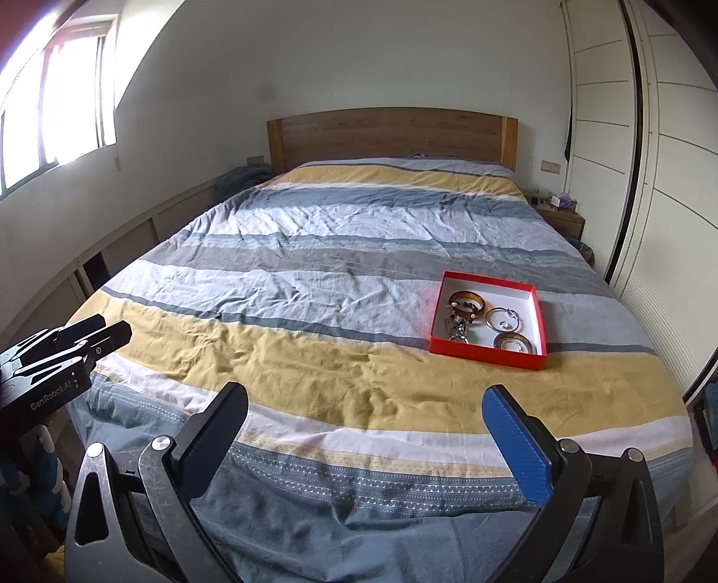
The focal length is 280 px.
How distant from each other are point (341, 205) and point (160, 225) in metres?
1.311

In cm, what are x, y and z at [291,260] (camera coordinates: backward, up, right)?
(-74.8, 12.5, -20.8)

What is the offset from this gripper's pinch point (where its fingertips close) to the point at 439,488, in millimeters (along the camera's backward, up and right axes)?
(-128, -172, 83)

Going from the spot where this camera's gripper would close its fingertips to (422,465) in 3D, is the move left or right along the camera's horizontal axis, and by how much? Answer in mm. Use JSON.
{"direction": "right", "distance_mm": 67}

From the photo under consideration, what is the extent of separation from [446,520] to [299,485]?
17.7 cm

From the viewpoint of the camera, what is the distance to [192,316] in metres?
0.545

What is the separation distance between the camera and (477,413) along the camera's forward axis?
348 millimetres

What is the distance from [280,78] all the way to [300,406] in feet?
7.500

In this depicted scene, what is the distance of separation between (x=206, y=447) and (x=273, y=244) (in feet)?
2.762

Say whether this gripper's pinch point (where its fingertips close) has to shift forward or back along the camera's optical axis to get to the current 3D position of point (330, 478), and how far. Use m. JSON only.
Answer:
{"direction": "forward", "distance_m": 0.158}

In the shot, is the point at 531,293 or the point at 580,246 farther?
the point at 580,246

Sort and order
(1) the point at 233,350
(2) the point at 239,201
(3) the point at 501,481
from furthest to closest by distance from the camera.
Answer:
(2) the point at 239,201 > (1) the point at 233,350 > (3) the point at 501,481

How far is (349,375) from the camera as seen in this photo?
42.0cm

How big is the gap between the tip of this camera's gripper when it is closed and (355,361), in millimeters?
318

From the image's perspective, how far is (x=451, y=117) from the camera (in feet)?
4.996

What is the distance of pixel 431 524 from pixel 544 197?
2.242 metres

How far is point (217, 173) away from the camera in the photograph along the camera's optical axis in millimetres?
1845

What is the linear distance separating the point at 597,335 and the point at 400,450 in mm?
482

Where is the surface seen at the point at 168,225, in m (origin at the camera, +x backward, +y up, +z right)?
(-1.502, 0.553, -1.368)

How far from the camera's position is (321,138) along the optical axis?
1.770 metres

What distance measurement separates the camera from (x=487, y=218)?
1009 millimetres

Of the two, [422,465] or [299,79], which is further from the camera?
[299,79]

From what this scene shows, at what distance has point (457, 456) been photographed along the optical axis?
29.4cm

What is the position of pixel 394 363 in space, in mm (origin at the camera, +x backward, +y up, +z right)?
(-434, -93, 46)

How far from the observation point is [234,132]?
181.2 cm

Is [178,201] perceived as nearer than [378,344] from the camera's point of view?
No

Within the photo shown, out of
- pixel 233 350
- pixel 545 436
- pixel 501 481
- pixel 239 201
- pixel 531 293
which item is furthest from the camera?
pixel 239 201
